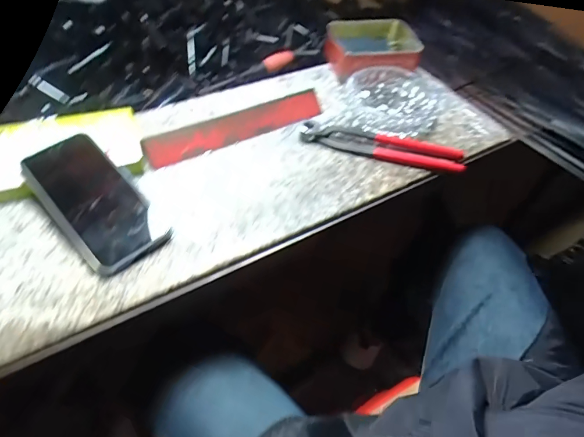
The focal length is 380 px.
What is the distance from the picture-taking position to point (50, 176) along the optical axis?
1.210 feet

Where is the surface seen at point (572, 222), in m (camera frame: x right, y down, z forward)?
(1.001, 0.013, 1.354)

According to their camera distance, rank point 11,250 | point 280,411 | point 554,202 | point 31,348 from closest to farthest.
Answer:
point 31,348, point 11,250, point 280,411, point 554,202

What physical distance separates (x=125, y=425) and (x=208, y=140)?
0.650m

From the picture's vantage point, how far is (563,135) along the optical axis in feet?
1.737

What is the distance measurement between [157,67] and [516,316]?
1.931 feet

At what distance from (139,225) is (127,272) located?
45 mm

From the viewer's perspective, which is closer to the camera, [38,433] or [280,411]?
[280,411]

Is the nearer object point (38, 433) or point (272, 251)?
point (272, 251)

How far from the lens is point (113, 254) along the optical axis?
1.124 ft

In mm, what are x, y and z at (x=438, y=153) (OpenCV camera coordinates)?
(181, -81, 471)

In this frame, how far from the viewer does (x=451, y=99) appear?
548mm

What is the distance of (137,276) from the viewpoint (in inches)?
13.42

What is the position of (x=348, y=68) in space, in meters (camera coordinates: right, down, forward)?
(0.087, -0.231, 0.585)

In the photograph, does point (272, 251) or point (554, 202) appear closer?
point (272, 251)

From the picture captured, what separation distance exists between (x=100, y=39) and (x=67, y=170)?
23.8cm

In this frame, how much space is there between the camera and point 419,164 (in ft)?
1.499

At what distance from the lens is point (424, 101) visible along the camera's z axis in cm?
51.5

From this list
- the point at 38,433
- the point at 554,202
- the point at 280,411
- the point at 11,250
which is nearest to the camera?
the point at 11,250

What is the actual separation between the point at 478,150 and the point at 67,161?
475 mm

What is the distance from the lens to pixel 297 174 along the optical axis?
43.7cm

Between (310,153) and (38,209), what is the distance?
296 millimetres

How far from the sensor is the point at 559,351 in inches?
17.92
